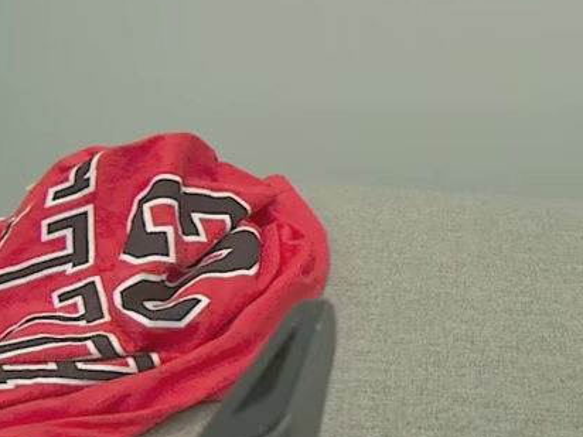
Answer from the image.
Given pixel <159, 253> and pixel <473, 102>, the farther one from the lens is pixel <473, 102>.
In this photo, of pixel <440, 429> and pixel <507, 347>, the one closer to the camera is pixel <440, 429>.
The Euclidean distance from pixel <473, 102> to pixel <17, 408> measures 22.7in.
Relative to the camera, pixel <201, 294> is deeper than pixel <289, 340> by 7.8in.
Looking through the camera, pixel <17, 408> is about 10.4in away.
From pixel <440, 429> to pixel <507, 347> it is 2.3in.
